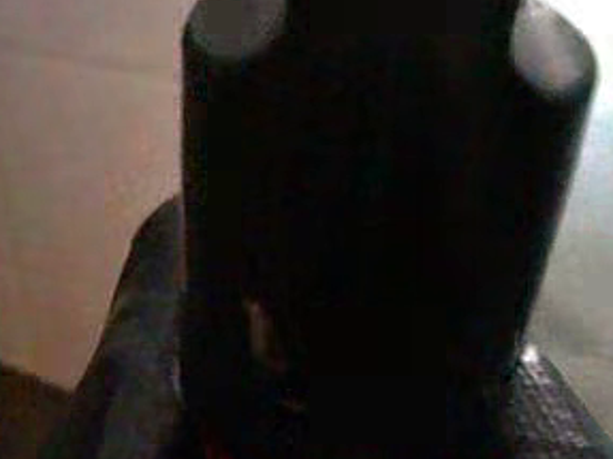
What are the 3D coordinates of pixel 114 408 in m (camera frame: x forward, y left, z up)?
(0.067, 0.015, -0.014)

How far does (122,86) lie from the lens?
59.3cm

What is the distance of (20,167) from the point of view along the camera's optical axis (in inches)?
26.44

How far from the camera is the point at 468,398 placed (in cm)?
6.0

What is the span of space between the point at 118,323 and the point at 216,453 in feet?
0.064

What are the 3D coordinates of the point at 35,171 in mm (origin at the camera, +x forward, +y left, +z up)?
(672, 212, 45)

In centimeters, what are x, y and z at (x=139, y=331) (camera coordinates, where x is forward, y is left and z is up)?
(7.4, 1.4, -0.9)

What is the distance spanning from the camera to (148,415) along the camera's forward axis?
0.216 feet

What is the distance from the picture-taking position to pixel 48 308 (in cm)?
79.9

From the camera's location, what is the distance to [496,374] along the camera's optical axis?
6.1 cm

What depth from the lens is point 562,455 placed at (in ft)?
0.221

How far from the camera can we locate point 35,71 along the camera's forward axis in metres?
0.601

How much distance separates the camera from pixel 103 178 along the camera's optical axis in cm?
65.8
